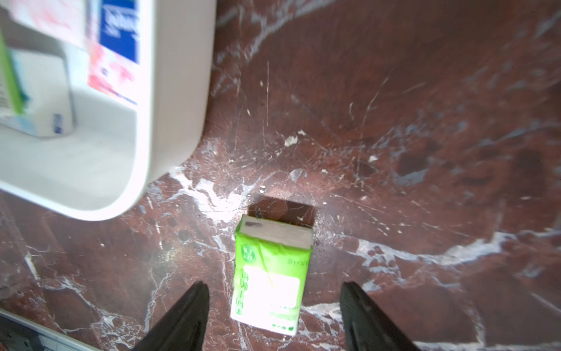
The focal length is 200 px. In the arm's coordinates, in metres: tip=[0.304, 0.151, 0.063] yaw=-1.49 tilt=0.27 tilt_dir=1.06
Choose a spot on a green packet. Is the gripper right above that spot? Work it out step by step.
Green packet: at (273, 245)
Spot straight below the gripper: (286, 245)
Gap right in the picture ~ -0.008 m
Gap up in the picture ~ 0.000 m
Picture right, in the arm's axes = (cos(yaw), sin(yaw)) = (cos(-1.49), sin(-1.49)) = (0.081, -0.997)
Picture up, in the arm's axes = (-sin(yaw), cos(yaw)) = (0.997, 0.081)
Move = gap right * picture right + gap up * picture up = -0.008 * (0.081, -0.997) + 0.000 * (0.997, 0.081) = (-0.001, 0.008) m
New position = tip + move = (0.304, 0.151) + (-0.001, 0.008) = (0.303, 0.159) m
Length of the move = sqrt((-0.001)**2 + 0.008**2) = 0.008 m
Lined up (within 0.02 m)? 0.008 < 0.02, so yes
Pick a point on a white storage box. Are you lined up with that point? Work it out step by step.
White storage box: at (84, 173)
Spot straight below the gripper: (286, 245)
Gap right in the picture ~ -0.125 m
Gap up in the picture ~ 0.040 m
Picture right, in the arm's axes = (cos(yaw), sin(yaw)) = (cos(-1.49), sin(-1.49)) = (0.081, -0.997)
Picture up, in the arm's axes = (-sin(yaw), cos(yaw)) = (0.997, 0.081)
Move = gap right * picture right + gap up * picture up = -0.125 * (0.081, -0.997) + 0.040 * (0.997, 0.081) = (0.030, 0.128) m
New position = tip + move = (0.304, 0.151) + (0.030, 0.128) = (0.334, 0.279) m
Length of the move = sqrt(0.030**2 + 0.128**2) = 0.131 m
Lined up (within 0.02 m)? 0.131 >= 0.02, so no
